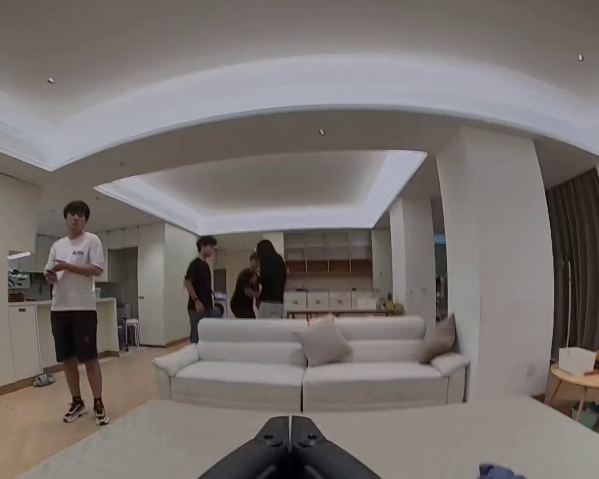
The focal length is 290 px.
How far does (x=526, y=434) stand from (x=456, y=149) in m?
2.188

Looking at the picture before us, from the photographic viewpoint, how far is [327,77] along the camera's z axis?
6.719ft

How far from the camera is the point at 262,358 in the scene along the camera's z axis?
8.298 feet

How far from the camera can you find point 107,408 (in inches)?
71.93

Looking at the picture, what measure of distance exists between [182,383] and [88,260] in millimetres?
1293

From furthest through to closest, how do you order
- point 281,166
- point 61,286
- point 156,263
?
1. point 156,263
2. point 281,166
3. point 61,286

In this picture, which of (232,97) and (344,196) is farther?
(344,196)

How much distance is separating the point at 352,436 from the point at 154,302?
4.890 m

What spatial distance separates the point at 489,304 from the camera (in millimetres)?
1811

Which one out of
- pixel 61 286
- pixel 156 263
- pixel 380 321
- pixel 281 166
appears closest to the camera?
pixel 61 286

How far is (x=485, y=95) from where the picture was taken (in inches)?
78.38

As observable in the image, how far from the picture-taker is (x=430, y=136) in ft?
7.587

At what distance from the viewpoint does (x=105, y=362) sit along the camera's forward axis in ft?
11.127

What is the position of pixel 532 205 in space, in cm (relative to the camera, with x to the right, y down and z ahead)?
(194.1, -38.9, 190.0)

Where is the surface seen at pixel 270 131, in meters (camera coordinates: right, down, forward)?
(-0.236, -0.928, 2.339)

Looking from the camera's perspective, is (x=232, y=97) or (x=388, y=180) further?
(x=388, y=180)

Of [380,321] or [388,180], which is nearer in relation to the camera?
[380,321]

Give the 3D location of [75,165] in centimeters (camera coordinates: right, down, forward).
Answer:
(-227.4, -89.1, 232.7)

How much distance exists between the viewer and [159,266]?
490.0cm

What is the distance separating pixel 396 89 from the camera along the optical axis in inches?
80.00

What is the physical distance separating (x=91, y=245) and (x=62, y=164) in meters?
1.300

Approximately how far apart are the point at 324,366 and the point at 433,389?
0.959 meters

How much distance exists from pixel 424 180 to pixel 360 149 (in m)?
1.199
